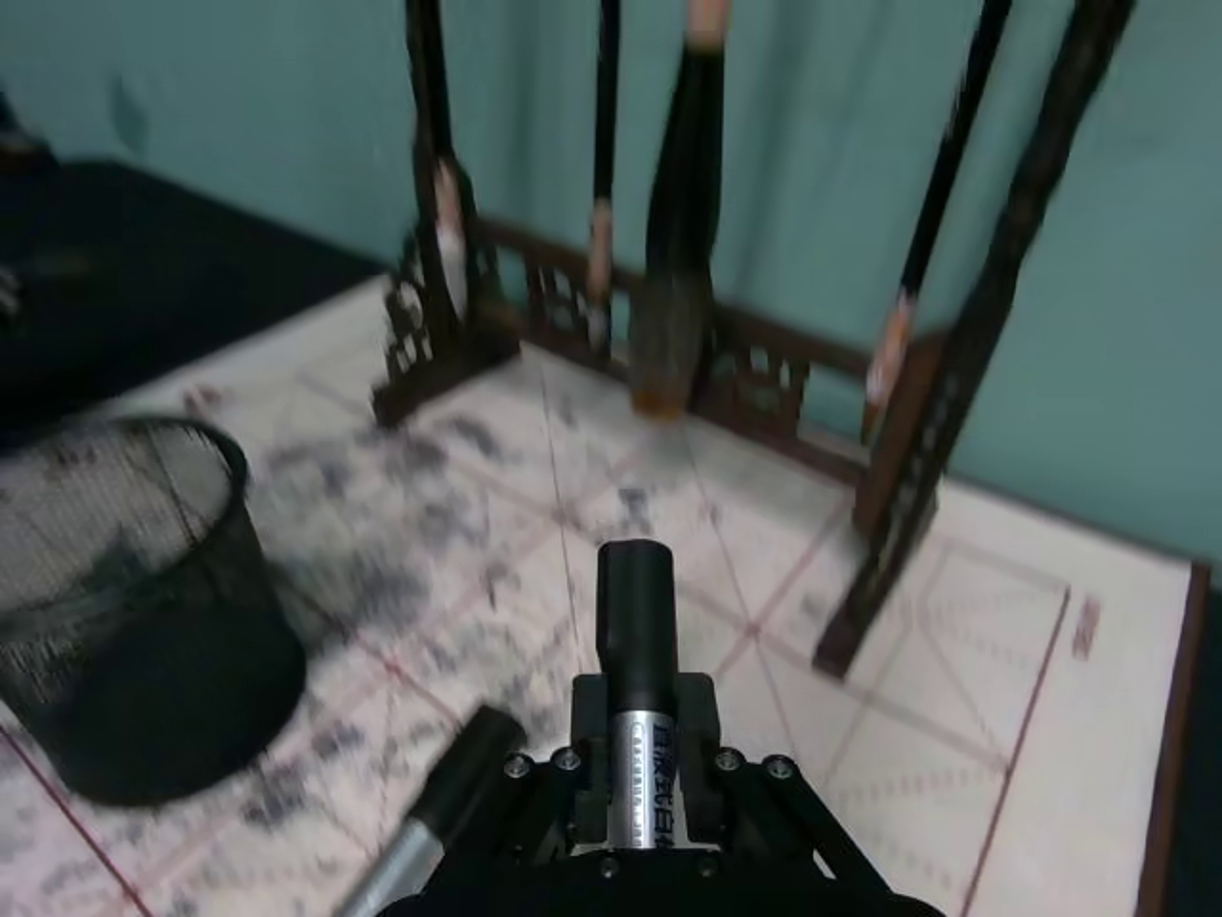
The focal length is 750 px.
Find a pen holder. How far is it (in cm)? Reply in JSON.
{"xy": [125, 612], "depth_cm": 18.8}
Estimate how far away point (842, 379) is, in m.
0.269
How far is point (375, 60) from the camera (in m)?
0.468
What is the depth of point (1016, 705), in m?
0.270
